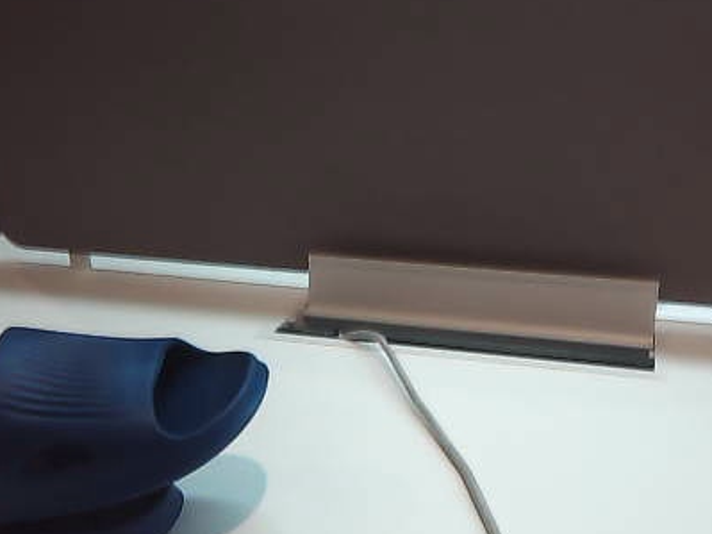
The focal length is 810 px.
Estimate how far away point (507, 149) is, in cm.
81.3
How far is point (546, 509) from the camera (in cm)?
52.7
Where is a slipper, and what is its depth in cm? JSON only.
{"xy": [75, 424], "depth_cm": 43.7}
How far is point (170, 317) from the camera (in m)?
0.849
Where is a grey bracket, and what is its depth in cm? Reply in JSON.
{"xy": [552, 317], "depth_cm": 83.2}
